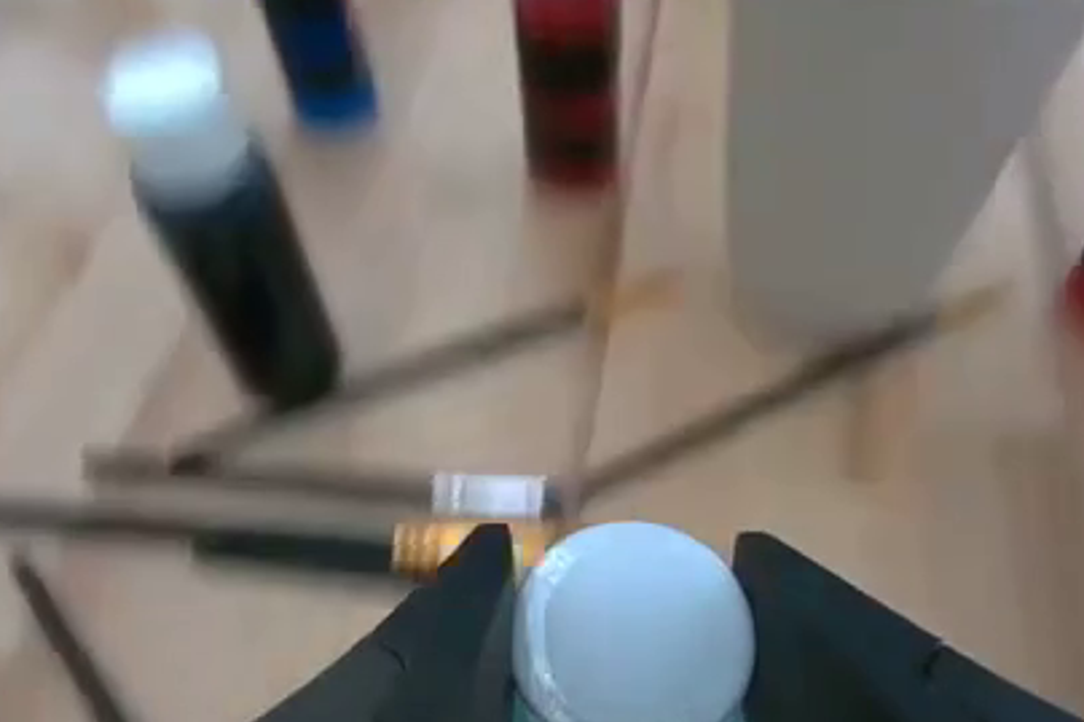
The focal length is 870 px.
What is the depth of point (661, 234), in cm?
29.6
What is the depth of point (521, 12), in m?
0.26
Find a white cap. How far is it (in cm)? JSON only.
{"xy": [175, 122], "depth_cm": 18.5}
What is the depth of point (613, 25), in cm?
26.1
